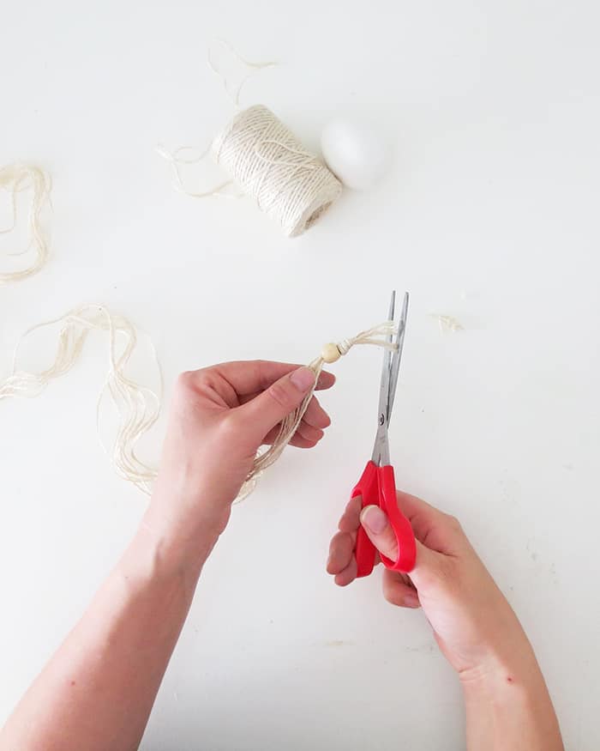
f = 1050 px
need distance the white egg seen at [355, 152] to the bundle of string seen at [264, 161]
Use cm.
About 6.9 centimeters.
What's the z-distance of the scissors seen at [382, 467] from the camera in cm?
About 73.1 centimeters.
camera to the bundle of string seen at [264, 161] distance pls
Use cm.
Estimated at 78.9 centimeters.
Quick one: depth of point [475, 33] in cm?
Depth: 84.4 centimeters.
